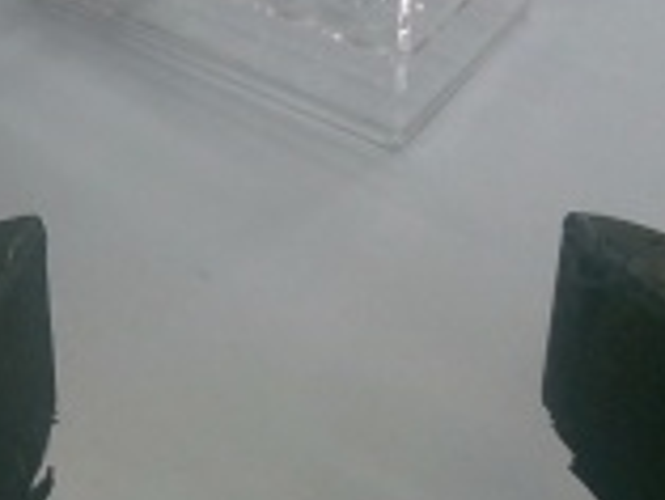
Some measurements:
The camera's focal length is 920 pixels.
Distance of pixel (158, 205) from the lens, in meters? 0.255 meters
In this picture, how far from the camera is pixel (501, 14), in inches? 12.0 inches
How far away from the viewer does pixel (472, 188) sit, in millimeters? 260 millimeters
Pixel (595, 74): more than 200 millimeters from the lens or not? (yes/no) Yes
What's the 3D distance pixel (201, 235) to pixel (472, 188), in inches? 3.0 inches
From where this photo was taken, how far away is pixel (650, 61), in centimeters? 29.9 centimeters
